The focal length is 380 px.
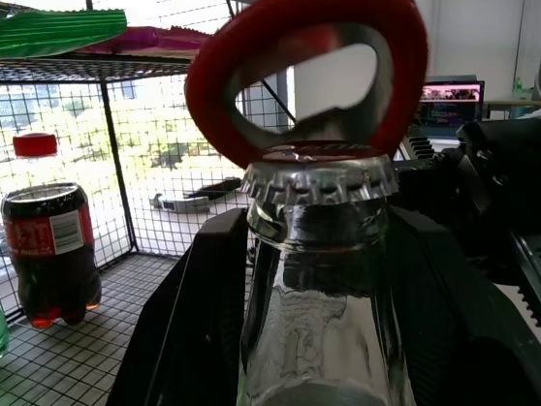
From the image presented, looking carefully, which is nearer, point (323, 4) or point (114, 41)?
point (323, 4)

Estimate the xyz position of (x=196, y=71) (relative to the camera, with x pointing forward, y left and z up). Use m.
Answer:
(0.068, 0.013, 0.023)

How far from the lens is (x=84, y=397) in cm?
26.0

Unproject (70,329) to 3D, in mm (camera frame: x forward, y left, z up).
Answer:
(336, 171, -109)

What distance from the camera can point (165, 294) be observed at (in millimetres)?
70

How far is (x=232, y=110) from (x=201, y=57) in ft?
0.038

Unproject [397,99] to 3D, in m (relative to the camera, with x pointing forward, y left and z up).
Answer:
(0.070, -0.024, 0.019)

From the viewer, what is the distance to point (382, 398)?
0.082 meters

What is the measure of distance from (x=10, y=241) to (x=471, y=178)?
338 mm

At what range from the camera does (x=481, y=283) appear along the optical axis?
6.4cm

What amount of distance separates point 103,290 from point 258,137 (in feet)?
1.235

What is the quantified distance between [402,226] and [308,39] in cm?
4.1

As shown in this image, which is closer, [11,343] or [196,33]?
[196,33]

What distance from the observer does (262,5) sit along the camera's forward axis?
6.1 cm

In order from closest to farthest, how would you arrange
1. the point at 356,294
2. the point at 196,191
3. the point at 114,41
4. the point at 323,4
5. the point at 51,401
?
the point at 323,4, the point at 356,294, the point at 114,41, the point at 51,401, the point at 196,191

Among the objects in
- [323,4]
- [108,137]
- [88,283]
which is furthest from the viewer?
[108,137]

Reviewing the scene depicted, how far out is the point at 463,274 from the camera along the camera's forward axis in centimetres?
6.5

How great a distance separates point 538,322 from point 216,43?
0.345ft

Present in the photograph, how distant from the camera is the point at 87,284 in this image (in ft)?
1.128

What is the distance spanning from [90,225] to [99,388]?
13.8 cm

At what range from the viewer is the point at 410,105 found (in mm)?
71

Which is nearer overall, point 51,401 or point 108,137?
point 51,401

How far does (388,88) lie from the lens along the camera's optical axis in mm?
71
